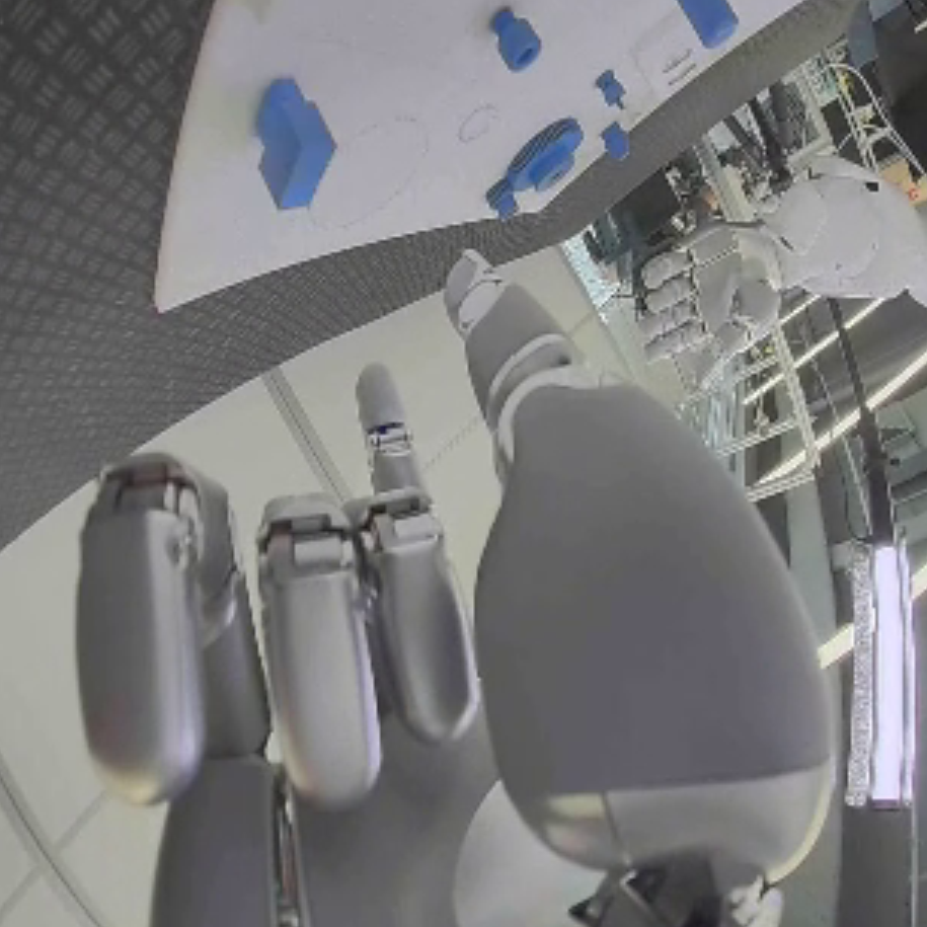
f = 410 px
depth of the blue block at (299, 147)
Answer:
Maybe 9.0 centimeters.
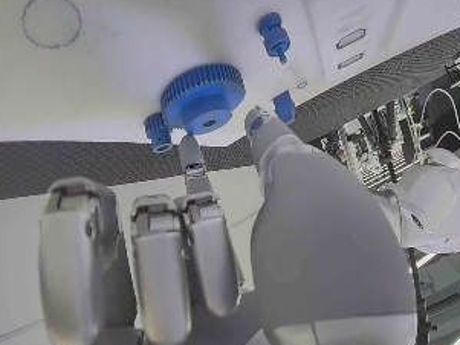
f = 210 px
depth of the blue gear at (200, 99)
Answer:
Maybe 12.8 centimeters.
